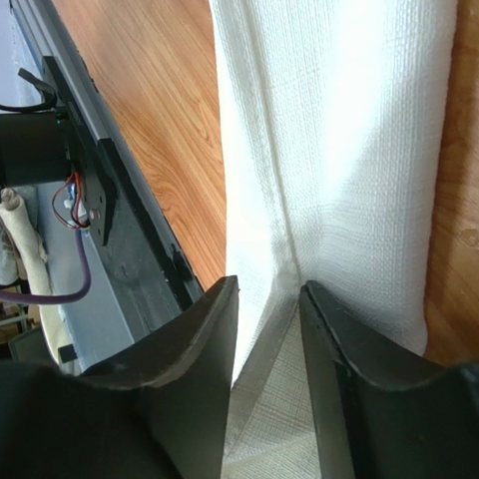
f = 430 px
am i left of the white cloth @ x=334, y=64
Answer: yes
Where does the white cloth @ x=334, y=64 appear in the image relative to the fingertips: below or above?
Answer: Above.
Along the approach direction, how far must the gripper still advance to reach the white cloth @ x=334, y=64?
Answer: About 3.0 cm.
